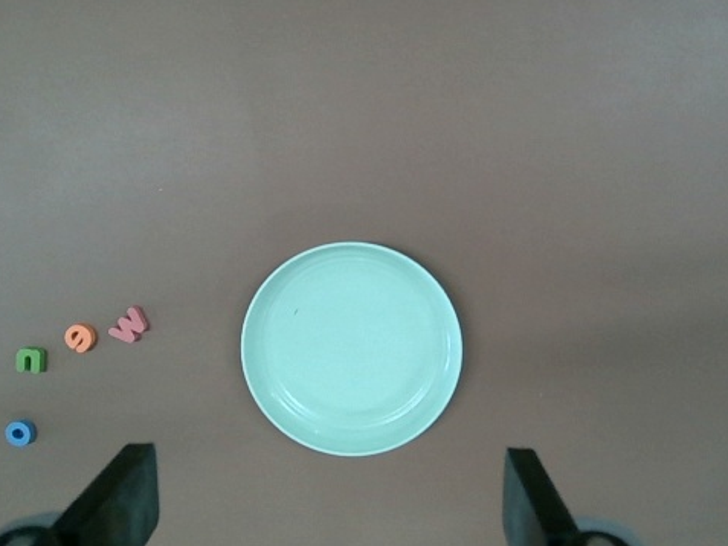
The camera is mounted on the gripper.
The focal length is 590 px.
camera range to point (492, 354) (metres):
0.551
distance from camera to point (513, 80) (metres):
0.508
est. distance point (657, 412) to point (191, 307) (metres):
0.447
est. distance point (527, 188) to point (513, 80) (metres):
0.096
